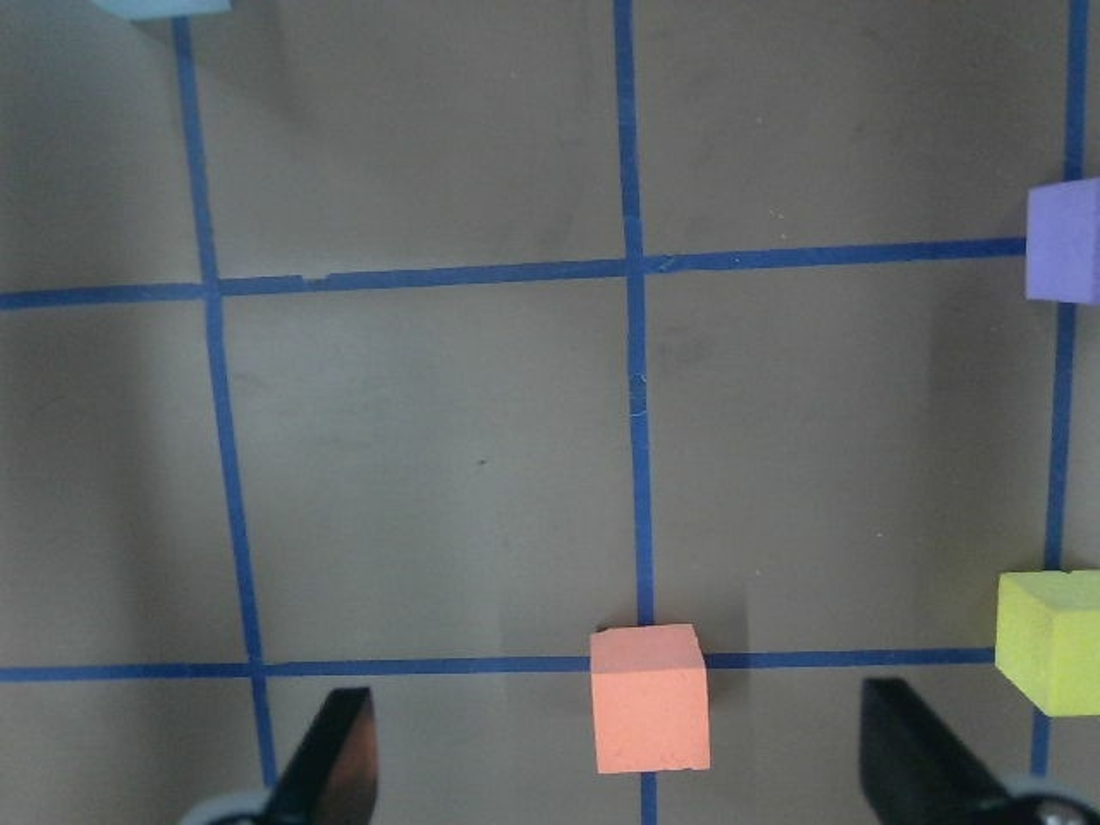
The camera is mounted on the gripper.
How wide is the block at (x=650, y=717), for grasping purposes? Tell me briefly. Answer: That'd be about 60 mm.
